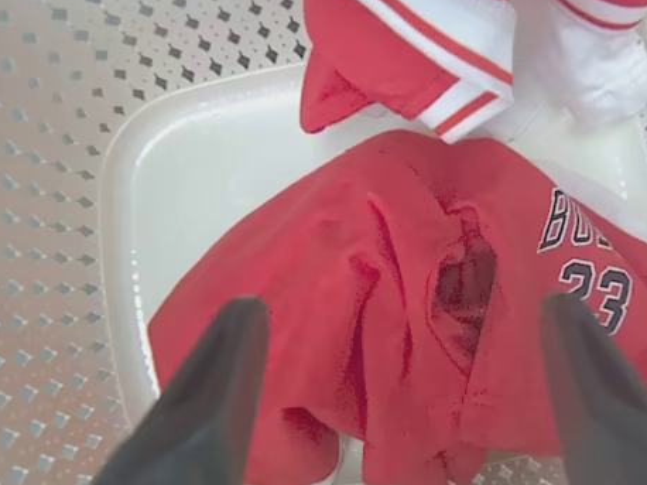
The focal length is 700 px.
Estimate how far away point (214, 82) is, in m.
0.314
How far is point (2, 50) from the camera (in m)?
0.235
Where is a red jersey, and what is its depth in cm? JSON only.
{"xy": [396, 250], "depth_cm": 21.9}
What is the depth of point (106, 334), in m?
0.309
